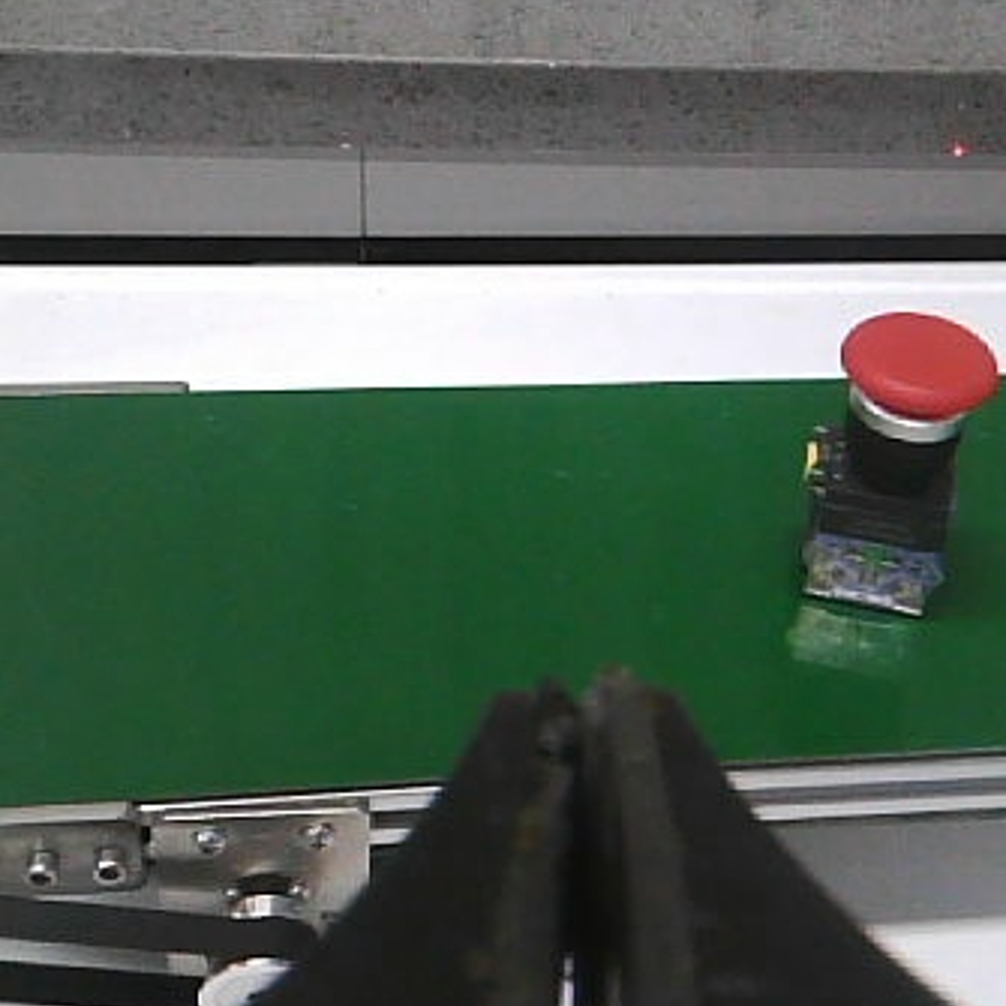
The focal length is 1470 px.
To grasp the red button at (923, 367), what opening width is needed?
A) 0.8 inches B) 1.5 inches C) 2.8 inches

B

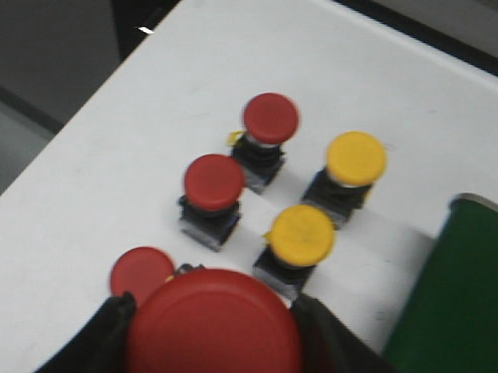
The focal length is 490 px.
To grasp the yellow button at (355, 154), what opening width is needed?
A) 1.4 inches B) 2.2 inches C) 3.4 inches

A

